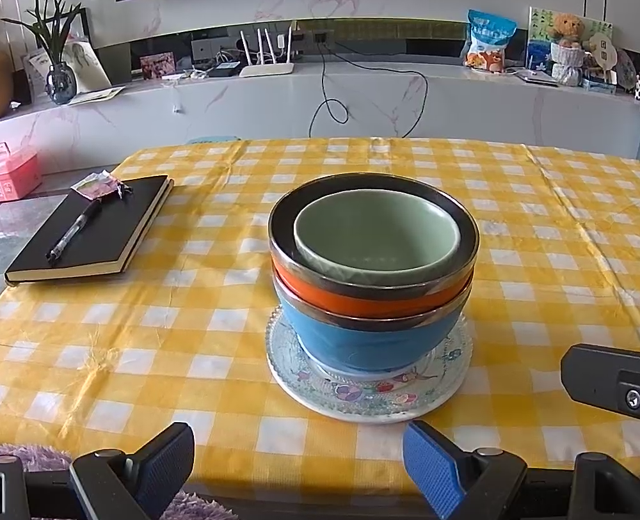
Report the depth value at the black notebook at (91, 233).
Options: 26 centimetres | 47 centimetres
47 centimetres
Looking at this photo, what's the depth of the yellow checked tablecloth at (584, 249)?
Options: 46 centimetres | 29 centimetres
46 centimetres
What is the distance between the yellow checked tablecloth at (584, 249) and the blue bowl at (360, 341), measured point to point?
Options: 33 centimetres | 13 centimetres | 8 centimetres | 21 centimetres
33 centimetres
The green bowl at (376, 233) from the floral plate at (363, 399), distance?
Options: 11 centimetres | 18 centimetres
11 centimetres
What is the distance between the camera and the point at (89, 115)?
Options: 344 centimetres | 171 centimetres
171 centimetres
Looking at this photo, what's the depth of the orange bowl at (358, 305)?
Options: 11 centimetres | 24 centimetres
24 centimetres
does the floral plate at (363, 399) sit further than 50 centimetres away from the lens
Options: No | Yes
No
